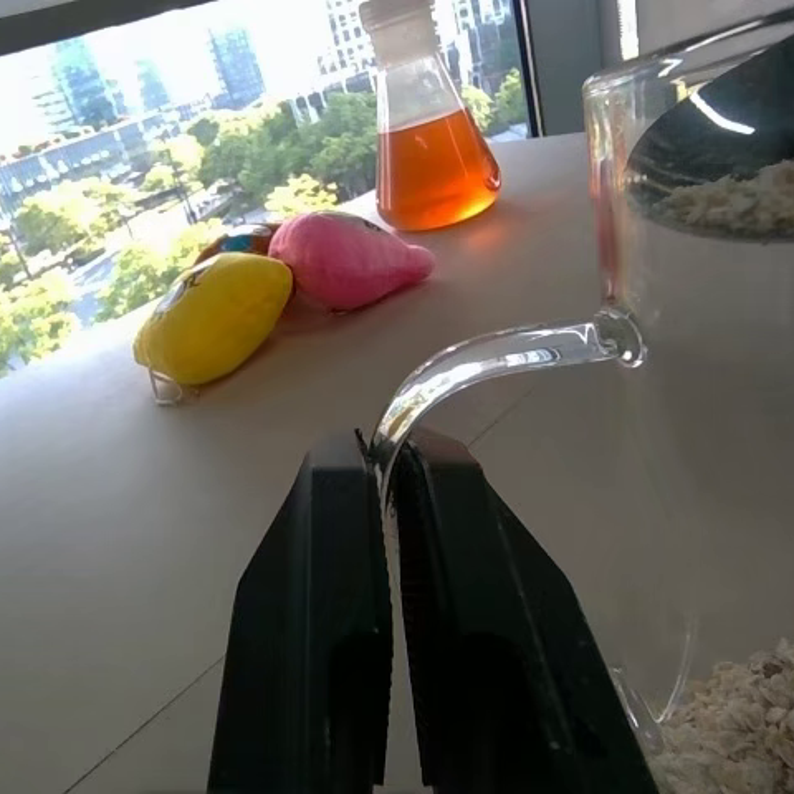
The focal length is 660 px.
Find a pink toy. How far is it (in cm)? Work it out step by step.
Position in the image: (344, 260)
Edge pixels: (278, 231), (397, 288)
Apparent span = √((397 − 278)² + (288 − 231)²) = 132 px
True span ≈ 8.1 cm
Depth = focal length × true span / apparent span = 660 × 8.1 / 132 = 40.5 cm
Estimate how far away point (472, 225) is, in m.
0.464
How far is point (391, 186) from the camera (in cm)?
49.5
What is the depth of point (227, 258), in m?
0.354
